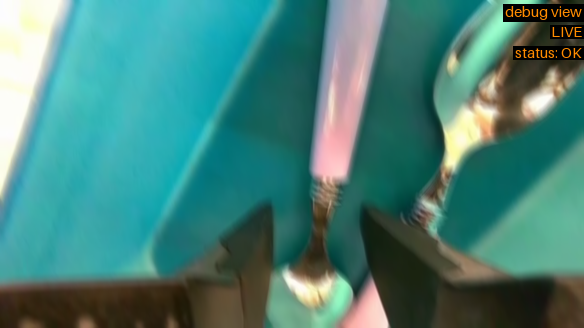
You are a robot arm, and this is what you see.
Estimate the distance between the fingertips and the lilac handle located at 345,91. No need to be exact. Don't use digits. four centimetres
